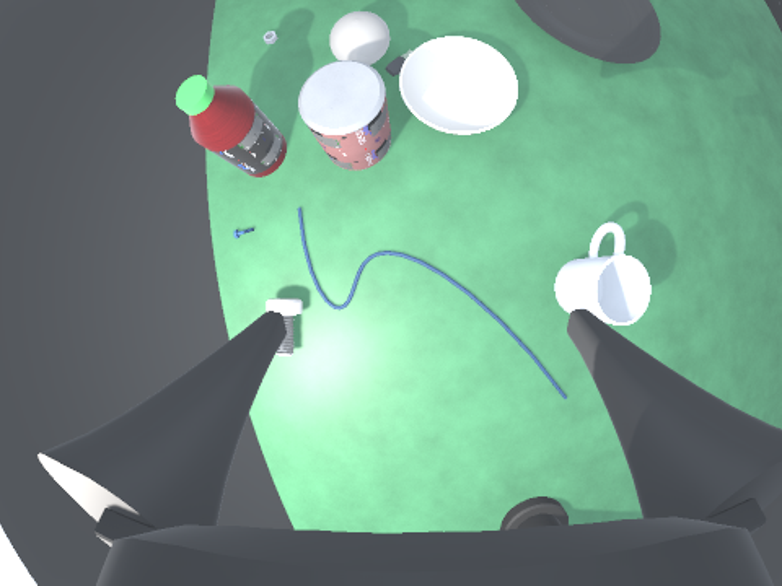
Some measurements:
Question: Fingertips: closer than 0.63 m to the mug at [615, 282]? Write 1 for yes and 0 for no.
Answer: 1

Question: Fingertips: closer than 0.3 m to the can at [347, 113]? Write 1 for yes and 0 for no.
Answer: 1

Question: Fingertips: closer than 0.6 m to the bottle at [232, 126]? Write 1 for yes and 0 for no.
Answer: 1

Question: Fingertips: closer than 0.22 m to the ball at [359, 38]? Write 1 for yes and 0 for no.
Answer: 0

Question: Fingertips: closer than 0.6 m to the bowl at [458, 85]? Write 1 for yes and 0 for no.
Answer: 1

Question: Fingertips: closer than 0.57 m to the plug at [396, 64]? Write 1 for yes and 0 for no.
Answer: 1

